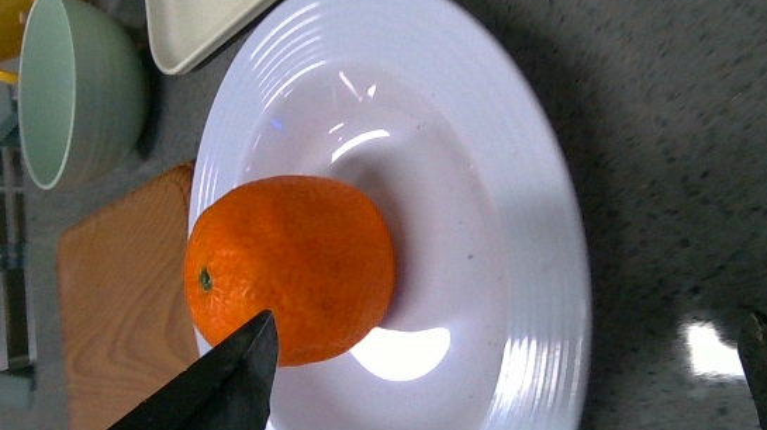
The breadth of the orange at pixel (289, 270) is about 0.074 metres.
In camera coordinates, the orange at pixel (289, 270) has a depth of 0.177 metres.
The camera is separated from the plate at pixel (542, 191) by 0.152 metres.
